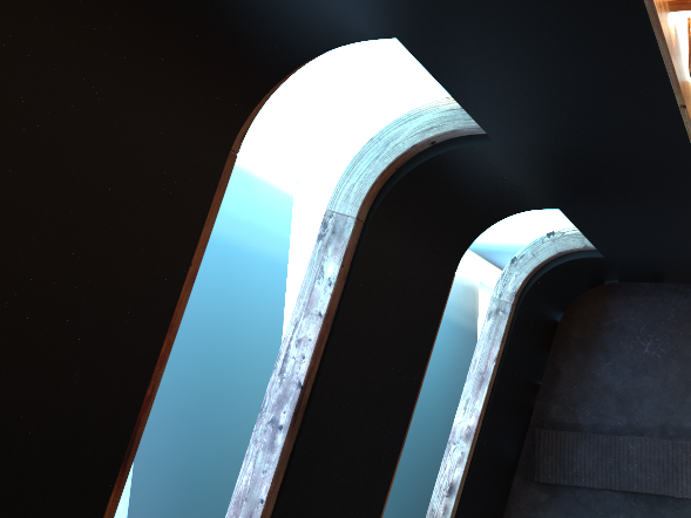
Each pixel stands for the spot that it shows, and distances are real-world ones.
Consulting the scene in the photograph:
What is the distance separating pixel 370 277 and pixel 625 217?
199 centimetres

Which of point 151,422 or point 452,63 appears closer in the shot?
point 452,63

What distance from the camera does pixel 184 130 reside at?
3.57 m

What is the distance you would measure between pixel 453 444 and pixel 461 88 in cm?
448

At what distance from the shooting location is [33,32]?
2.78m

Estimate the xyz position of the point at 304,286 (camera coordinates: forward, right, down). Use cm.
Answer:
(519, -21, 13)

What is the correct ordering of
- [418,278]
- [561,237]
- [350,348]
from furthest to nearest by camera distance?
[561,237] → [418,278] → [350,348]

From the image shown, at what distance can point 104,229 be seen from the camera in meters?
3.34

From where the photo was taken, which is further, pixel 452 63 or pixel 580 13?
pixel 452 63

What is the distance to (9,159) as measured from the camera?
2.86m

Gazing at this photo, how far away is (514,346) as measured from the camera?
27.7ft

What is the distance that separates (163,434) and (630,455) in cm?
494

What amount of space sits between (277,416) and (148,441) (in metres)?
0.88

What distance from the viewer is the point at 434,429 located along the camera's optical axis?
403 inches

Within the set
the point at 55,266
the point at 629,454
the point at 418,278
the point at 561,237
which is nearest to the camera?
the point at 55,266

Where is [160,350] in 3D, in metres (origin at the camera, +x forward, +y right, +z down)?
(3.84, -0.68, 0.34)

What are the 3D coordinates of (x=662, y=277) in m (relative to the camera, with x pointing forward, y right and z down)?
(9.00, 2.67, 0.14)

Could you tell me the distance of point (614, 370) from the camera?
9.42 meters

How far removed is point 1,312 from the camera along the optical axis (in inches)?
119

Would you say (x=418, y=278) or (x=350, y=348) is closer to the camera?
(x=350, y=348)

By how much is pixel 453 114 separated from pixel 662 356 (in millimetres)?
5025

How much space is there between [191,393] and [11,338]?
297cm

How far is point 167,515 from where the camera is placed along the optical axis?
580 cm
